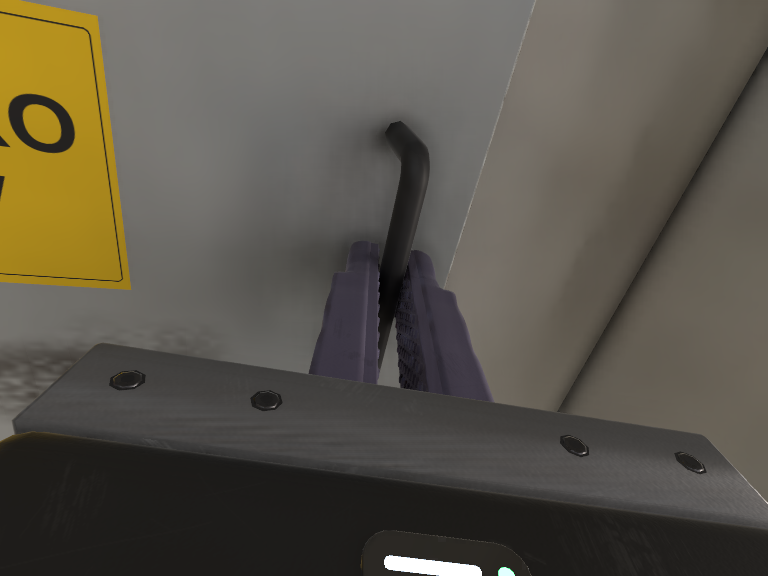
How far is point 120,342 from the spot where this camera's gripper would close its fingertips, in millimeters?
125

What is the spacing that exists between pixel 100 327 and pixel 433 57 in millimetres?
178

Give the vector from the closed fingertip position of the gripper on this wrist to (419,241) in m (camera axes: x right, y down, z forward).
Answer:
(0.015, -0.014, 0.011)

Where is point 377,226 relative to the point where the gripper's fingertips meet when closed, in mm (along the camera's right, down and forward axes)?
(-4, -20, 3)

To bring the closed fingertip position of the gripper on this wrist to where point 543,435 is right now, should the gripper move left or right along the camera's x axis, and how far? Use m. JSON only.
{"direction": "right", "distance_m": 0.025}

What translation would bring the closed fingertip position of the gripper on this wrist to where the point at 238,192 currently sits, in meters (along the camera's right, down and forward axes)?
(-0.058, -0.030, -0.016)

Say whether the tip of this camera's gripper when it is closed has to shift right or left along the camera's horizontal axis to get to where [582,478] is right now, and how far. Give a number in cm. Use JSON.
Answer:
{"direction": "right", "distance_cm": 2.9}

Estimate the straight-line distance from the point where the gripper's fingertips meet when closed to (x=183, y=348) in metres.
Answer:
0.10

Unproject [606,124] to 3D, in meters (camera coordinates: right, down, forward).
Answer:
(0.208, -0.153, 0.407)

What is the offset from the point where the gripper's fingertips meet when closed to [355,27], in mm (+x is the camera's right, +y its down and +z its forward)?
(-11, -81, -39)

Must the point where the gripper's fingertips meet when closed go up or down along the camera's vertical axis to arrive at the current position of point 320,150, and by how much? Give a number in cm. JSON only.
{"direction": "up", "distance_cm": 4.6}

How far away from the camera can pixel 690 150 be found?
45.9 cm

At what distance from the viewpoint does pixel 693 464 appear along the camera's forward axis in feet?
0.24

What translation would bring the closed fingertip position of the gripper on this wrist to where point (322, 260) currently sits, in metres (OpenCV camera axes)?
(-0.028, -0.005, 0.007)

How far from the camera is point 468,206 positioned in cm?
19.1

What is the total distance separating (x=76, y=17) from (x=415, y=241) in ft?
0.46

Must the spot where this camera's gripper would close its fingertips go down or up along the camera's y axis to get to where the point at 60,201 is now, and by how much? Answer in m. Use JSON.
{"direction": "up", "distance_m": 0.025}

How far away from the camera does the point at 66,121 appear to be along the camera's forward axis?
14.6 centimetres

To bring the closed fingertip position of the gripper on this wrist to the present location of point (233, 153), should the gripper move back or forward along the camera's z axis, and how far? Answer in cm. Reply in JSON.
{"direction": "back", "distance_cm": 2.4}

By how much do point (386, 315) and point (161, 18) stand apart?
0.400 feet
